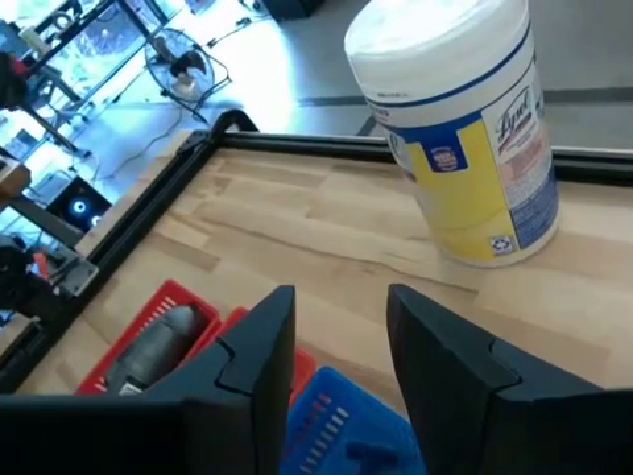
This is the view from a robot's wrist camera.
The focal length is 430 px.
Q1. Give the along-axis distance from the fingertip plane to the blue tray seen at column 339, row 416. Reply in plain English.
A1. Counting only the direction the gripper points, the blue tray seen at column 339, row 416 is ahead of the jaw tips by 16.0 centimeters.

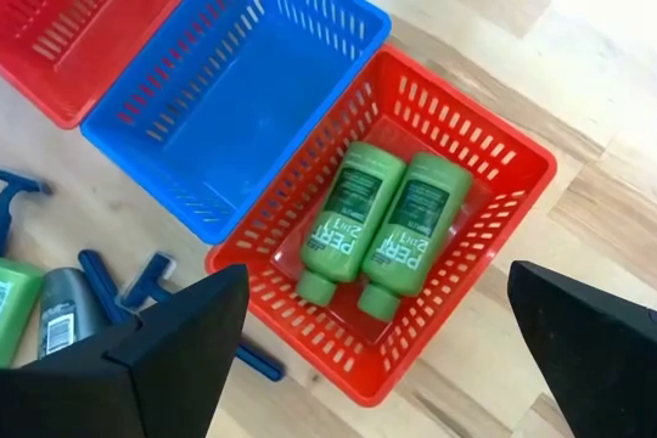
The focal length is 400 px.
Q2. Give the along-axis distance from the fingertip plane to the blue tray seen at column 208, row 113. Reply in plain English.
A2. Counting only the direction the gripper points, the blue tray seen at column 208, row 113 is ahead of the jaw tips by 18.4 centimeters.

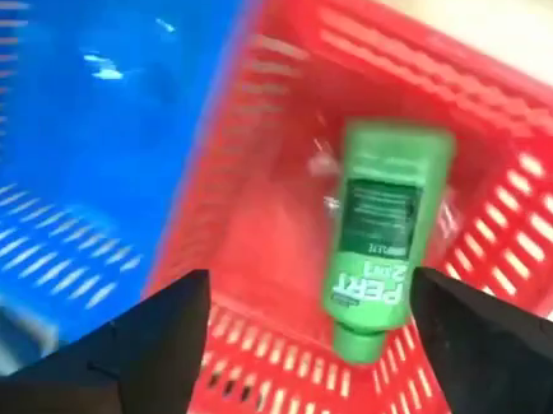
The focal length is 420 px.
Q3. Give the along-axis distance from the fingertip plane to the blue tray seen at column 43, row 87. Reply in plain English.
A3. Counting only the direction the gripper points, the blue tray seen at column 43, row 87 is ahead of the jaw tips by 9.6 centimeters.

